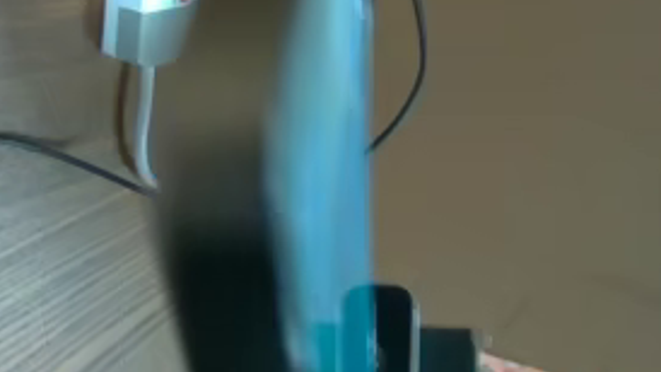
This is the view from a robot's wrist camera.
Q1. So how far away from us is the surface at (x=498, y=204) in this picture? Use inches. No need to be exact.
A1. 32 in

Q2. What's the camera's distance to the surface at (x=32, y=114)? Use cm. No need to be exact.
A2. 39 cm

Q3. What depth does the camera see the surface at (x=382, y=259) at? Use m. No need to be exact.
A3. 0.89 m

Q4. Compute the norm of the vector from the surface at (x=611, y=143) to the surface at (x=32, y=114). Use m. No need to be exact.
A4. 0.55 m

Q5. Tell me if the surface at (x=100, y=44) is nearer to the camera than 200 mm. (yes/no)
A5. no

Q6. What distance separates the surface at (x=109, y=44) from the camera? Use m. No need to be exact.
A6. 0.42 m

